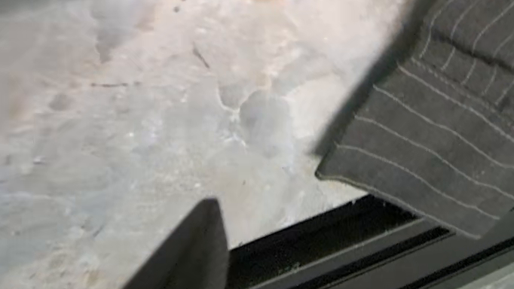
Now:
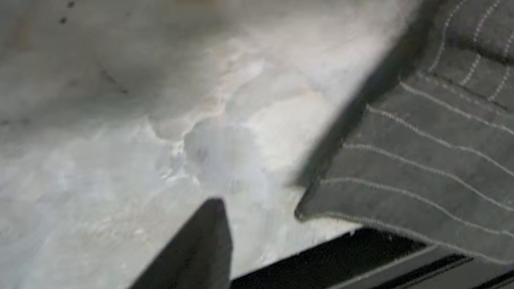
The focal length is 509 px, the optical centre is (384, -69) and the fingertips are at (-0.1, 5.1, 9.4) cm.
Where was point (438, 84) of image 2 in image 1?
[425, 68]
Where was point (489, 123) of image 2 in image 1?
[461, 105]
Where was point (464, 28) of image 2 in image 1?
[444, 27]
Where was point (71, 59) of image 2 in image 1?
[176, 38]
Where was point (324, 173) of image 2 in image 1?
[339, 140]
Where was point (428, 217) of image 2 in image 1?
[414, 188]
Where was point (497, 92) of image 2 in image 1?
[467, 78]
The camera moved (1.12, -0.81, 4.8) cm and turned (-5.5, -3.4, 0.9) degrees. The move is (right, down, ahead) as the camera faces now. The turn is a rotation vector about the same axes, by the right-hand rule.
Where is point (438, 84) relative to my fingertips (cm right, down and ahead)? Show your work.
In image 1: (425, 68)
Lens distortion: small
Without the rotation = (425, 68) rotated by (5.5, 3.4, -0.9) degrees = (456, 17)
Disparity in y = 17 - 84 = -67 px
Pixels from centre = 17 - (-69) = 86 px
Depth = (focal length * move down - pixels from centre * move ahead) / disparity = (509 * (-0.81) - 86 * 4.8) / (-67) = (-412.29 - 412.8) / (-67) = -825.09 / (-67) = 12.3 cm
Right of the camera ≈ 1.3 cm
Down from the camera ≈ 3.4 cm
From the fingertips = (right, down, depth) - fingertips = (1.3, 3.4, 12.3) - (-0.1, 5.1, 9.4) = (1.4, -1.7, 2.9) cm
Would closing now pinch that exact spot? no
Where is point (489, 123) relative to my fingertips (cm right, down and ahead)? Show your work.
In image 1: (461, 105)
Lens distortion: small
Without the rotation = (461, 105) rotated by (5.5, 3.4, -0.9) degrees = (492, 52)
Disparity in y = 52 - 123 = -71 px
Pixels from centre = 52 - (-69) = 121 px
Depth = (focal length * move down - pixels from centre * move ahead) / disparity = (509 * (-0.81) - 121 * 4.8) / (-71) = (-412.29 - 580.8) / (-71) = -993.09 / (-71) = 14.0 cm
Right of the camera ≈ 2.9 cm
Down from the camera ≈ 4.9 cm
From the fingertips = (right, down, depth) - fingertips = (2.9, 4.9, 14.0) - (-0.1, 5.1, 9.4) = (3.0, -0.2, 4.6) cm
Would closing now pinch that exact spot? no
